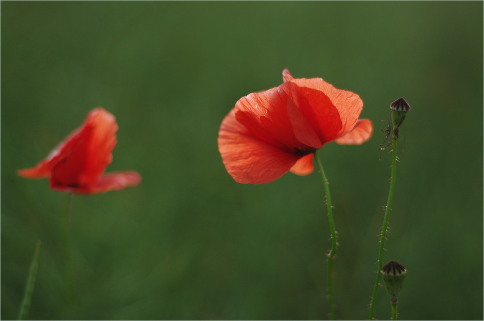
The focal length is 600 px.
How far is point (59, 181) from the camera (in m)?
0.348
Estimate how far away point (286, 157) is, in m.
0.271
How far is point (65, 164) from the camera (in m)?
0.342
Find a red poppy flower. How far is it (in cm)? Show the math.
Pixel: (287, 129)
Endpoints: (220, 153), (361, 102)
Size in the image = sqrt((361 - 220)**2 + (153 - 102)**2) = 150 px
Actual size ~ 6.6 cm
Distance from the camera = focal length * actual size / size in the image = 600 * 6.6 / 150 = 26.4 cm
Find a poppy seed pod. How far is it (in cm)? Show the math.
Pixel: (393, 278)
Endpoints: (392, 303), (393, 261)
Size in the image = sqrt((393 - 392)**2 + (303 - 261)**2) = 42 px
Actual size ~ 1.5 cm
Distance from the camera = focal length * actual size / size in the image = 600 * 1.5 / 42 = 21.4 cm
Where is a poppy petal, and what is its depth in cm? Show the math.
Pixel: (275, 121)
Endpoints: (238, 99), (319, 147)
Size in the image = sqrt((319 - 238)**2 + (147 - 99)**2) = 94 px
Actual size ~ 4.1 cm
Distance from the camera = focal length * actual size / size in the image = 600 * 4.1 / 94 = 26.2 cm
